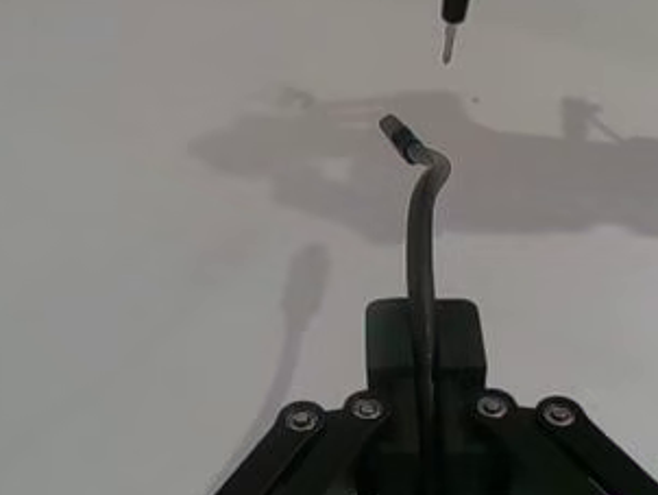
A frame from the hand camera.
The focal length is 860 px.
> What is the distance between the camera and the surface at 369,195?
The distance from the camera to the surface at 369,195 is 13.6 in.
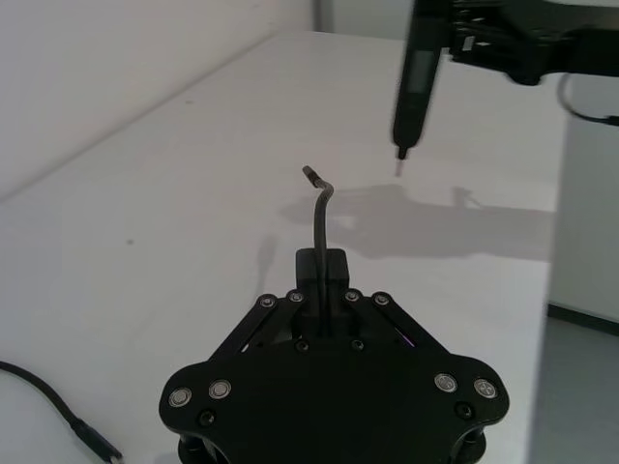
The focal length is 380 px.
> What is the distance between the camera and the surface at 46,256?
The distance from the camera to the surface at 46,256 is 13.1 in.
